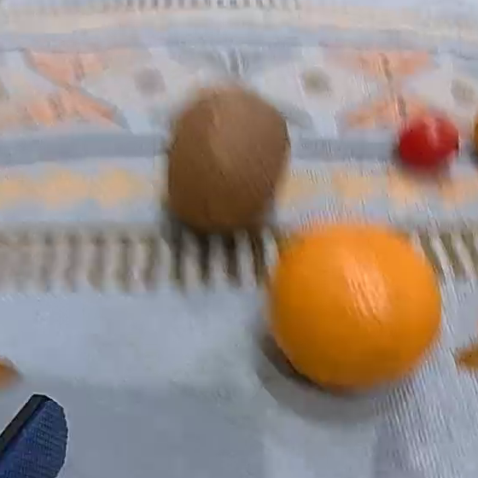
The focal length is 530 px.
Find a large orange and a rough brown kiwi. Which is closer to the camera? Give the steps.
Large orange: at (355, 308), depth ≈ 14.5 cm
Rough brown kiwi: at (232, 146), depth ≈ 18.6 cm
Depths: 14.5 < 18.6
Answer: large orange
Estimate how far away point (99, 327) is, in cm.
17.8
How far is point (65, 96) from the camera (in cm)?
27.9
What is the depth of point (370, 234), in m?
0.16
